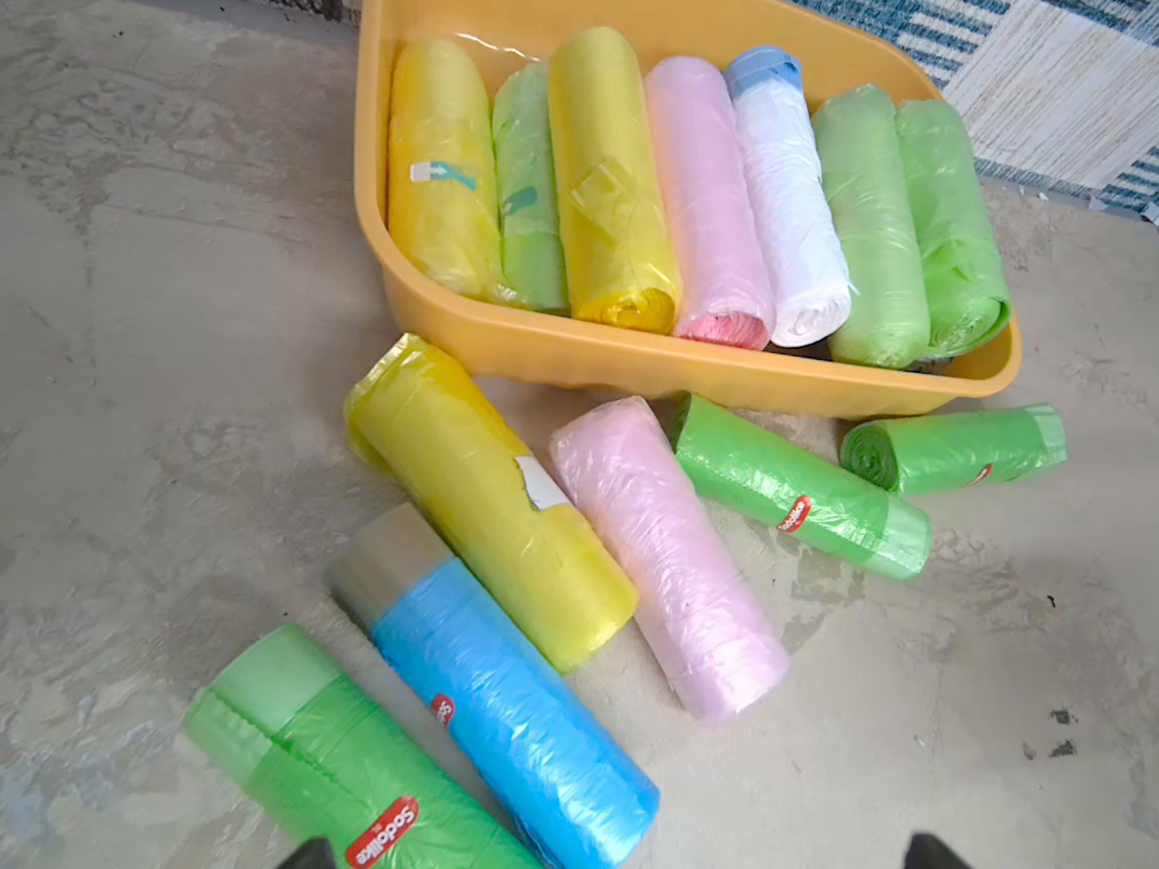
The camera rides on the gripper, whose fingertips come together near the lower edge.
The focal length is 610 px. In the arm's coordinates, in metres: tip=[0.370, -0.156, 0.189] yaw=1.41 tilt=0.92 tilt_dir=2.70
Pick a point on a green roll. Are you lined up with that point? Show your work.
Green roll: at (392, 833)
Spot straight below the gripper: (489, 822)
Offset right in the picture ≈ -0.031 m
Offset up in the picture ≈ -0.002 m
Picture right, in the arm's axes = (cos(yaw), sin(yaw)) = (cos(1.41), sin(1.41)) = (0.160, 0.987)
Picture up, in the arm's axes = (-sin(yaw), cos(yaw)) = (-0.987, 0.160)
Move = offset right × picture right + offset up × picture up = -0.031 × (0.160, 0.987) + (-0.002) × (-0.987, 0.160) = (-0.003, -0.031) m
Goal = tip + move = (0.370, -0.156) + (-0.003, -0.031) = (0.367, -0.187) m
Length of the move = √((-0.003)² + (-0.031)²) = 0.031 m
Lined up (within 0.02 m)? 0.031 ≥ 0.02, so no
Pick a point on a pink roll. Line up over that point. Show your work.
Pink roll: at (666, 559)
Spot straight below the gripper: (489, 822)
Offset right in the picture ≈ 0.063 m
Offset up in the picture ≈ 0.093 m
Picture right, in the arm's axes = (cos(yaw), sin(yaw)) = (cos(1.41), sin(1.41)) = (0.160, 0.987)
Picture up, in the arm's axes = (-sin(yaw), cos(yaw)) = (-0.987, 0.160)
Move = offset right × picture right + offset up × picture up = 0.063 × (0.160, 0.987) + 0.093 × (-0.987, 0.160) = (-0.082, 0.077) m
Goal = tip + move = (0.370, -0.156) + (-0.082, 0.077) = (0.288, -0.079) m
Length of the move = √((-0.082)² + 0.077²) = 0.112 m
Lined up already (within 0.02 m)? 0.112 ≥ 0.02, so no
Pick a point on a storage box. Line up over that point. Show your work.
Storage box: at (630, 359)
Spot straight below the gripper: (489, 822)
Offset right in the picture ≈ 0.039 m
Offset up in the picture ≈ 0.166 m
Picture right, in the arm's axes = (cos(yaw), sin(yaw)) = (cos(1.41), sin(1.41)) = (0.160, 0.987)
Picture up, in the arm's axes = (-sin(yaw), cos(yaw)) = (-0.987, 0.160)
Move = offset right × picture right + offset up × picture up = 0.039 × (0.160, 0.987) + 0.166 × (-0.987, 0.160) = (-0.158, 0.065) m
Goal = tip + move = (0.370, -0.156) + (-0.158, 0.065) = (0.212, -0.091) m
Length of the move = √((-0.158)² + 0.065²) = 0.171 m
Lined up already (within 0.02 m)? 0.171 ≥ 0.02, so no
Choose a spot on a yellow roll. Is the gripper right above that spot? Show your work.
Yellow roll: at (486, 514)
Spot straight below the gripper: (489, 822)
Offset right in the picture ≈ -0.011 m
Offset up in the picture ≈ 0.101 m
Picture right, in the arm's axes = (cos(yaw), sin(yaw)) = (cos(1.41), sin(1.41)) = (0.160, 0.987)
Picture up, in the arm's axes = (-sin(yaw), cos(yaw)) = (-0.987, 0.160)
Move = offset right × picture right + offset up × picture up = -0.011 × (0.160, 0.987) + 0.101 × (-0.987, 0.160) = (-0.101, 0.005) m
Goal = tip + move = (0.370, -0.156) + (-0.101, 0.005) = (0.269, -0.151) m
Length of the move = √((-0.101)² + 0.005²) = 0.101 m
Lined up (within 0.02 m)? 0.101 ≥ 0.02, so no
